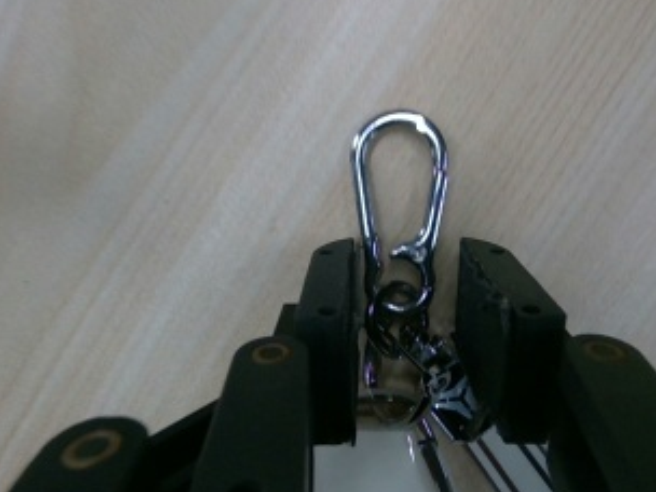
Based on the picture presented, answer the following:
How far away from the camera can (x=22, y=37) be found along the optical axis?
12.0cm

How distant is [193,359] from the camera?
0.121 m

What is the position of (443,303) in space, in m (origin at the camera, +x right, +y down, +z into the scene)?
(0.026, 0.013, 0.104)

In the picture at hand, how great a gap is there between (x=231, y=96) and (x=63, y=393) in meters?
0.087

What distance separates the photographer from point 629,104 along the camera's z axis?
10.3 centimetres

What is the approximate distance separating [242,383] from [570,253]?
8.4cm

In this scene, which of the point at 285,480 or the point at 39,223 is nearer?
the point at 285,480

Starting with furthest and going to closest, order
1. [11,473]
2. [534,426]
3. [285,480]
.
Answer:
[11,473], [534,426], [285,480]

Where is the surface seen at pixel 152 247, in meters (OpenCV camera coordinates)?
(-0.043, 0.000, 0.120)

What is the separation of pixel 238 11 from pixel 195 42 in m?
0.013

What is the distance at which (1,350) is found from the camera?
0.128 meters

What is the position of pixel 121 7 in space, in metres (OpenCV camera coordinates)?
(-0.049, -0.057, 0.116)

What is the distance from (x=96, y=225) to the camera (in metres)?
0.122

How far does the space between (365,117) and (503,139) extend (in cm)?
3.3

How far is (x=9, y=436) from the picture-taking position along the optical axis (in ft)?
0.424

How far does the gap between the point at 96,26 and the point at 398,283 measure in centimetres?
9.5

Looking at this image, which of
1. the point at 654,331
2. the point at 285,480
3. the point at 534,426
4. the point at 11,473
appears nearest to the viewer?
the point at 285,480

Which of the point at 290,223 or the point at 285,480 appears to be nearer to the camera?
the point at 285,480

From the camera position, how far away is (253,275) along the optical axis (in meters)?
0.118

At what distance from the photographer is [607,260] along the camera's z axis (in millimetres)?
107

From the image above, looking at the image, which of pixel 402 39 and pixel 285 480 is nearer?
pixel 285 480

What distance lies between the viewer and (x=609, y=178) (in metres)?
0.105

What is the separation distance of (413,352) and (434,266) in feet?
0.083
